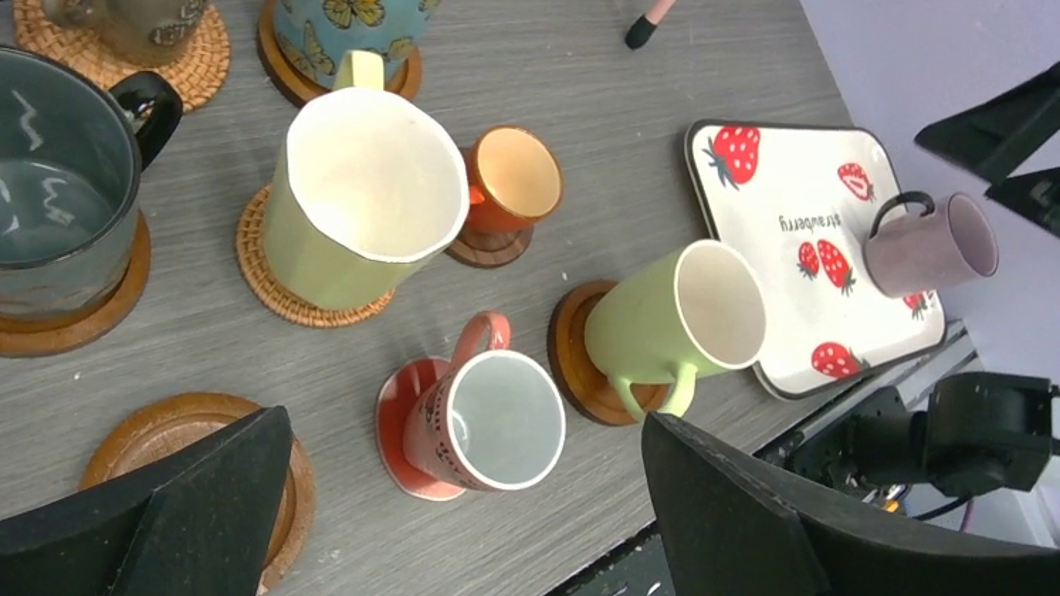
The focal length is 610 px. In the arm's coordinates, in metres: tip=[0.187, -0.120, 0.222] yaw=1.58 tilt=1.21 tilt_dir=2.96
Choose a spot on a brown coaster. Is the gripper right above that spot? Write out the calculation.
Brown coaster: at (180, 419)
Going straight down, the gripper lands at: (287, 477)
Error right in the image: about -0.057 m
Error up in the image: about 0.026 m
Image right, in the arm's axes = (cos(yaw), sin(yaw)) = (cos(1.58), sin(1.58)) = (-0.009, 1.000)
Image up, in the arm's axes = (-sin(yaw), cos(yaw)) = (-1.000, -0.009)
Move = error right * image right + error up * image up = -0.057 * (-0.009, 1.000) + 0.026 * (-1.000, -0.009) = (-0.025, -0.057) m
New position = tip + move = (0.187, -0.120) + (-0.025, -0.057) = (0.162, -0.177) m
Length of the move = sqrt((-0.025)^2 + (-0.057)^2) = 0.062 m
Lined up (within 0.02 m)? 0.062 >= 0.02, so no
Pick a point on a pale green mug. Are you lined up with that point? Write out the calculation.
Pale green mug: at (677, 322)
Going straight down, the gripper lands at: (287, 477)
Error right in the image: about 0.190 m
Error up in the image: about 0.085 m
Image right, in the arm's axes = (cos(yaw), sin(yaw)) = (cos(1.58), sin(1.58)) = (-0.009, 1.000)
Image up, in the arm's axes = (-sin(yaw), cos(yaw)) = (-1.000, -0.009)
Move = error right * image right + error up * image up = 0.190 * (-0.009, 1.000) + 0.085 * (-1.000, -0.009) = (-0.087, 0.189) m
New position = tip + move = (0.187, -0.120) + (-0.087, 0.189) = (0.100, 0.069) m
Length of the move = sqrt((-0.087)^2 + 0.189^2) = 0.208 m
Lined up (within 0.02 m)? 0.208 >= 0.02, so no
